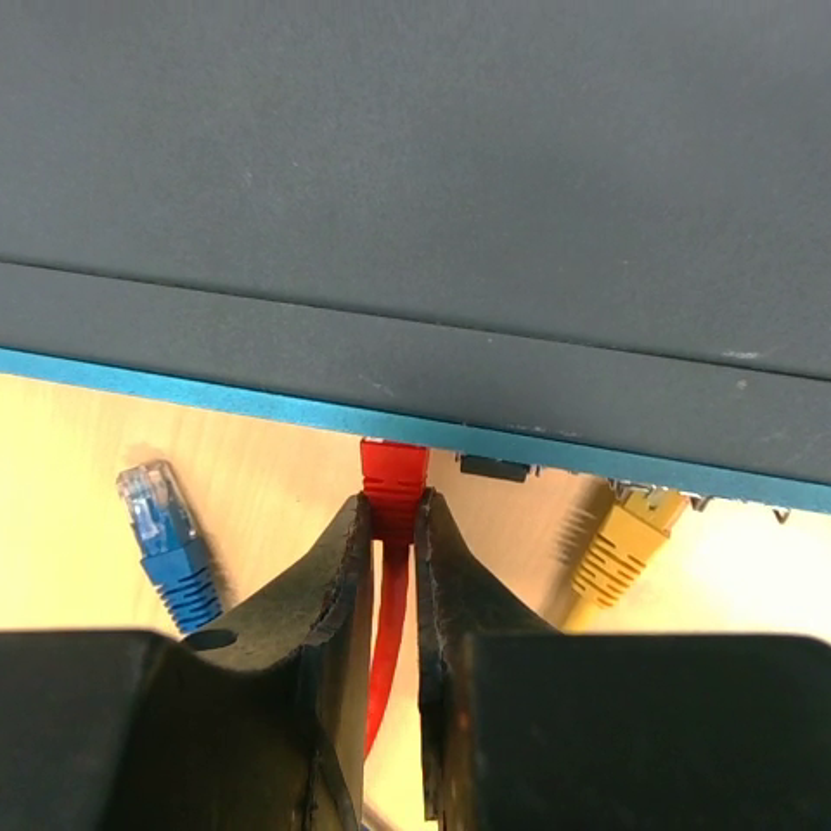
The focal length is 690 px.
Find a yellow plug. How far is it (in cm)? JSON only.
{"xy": [632, 532], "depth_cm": 14.1}
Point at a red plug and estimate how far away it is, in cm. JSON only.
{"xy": [393, 468], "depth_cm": 13.2}
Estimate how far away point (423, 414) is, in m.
0.107
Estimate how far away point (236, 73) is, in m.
0.094
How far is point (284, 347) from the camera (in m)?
0.106
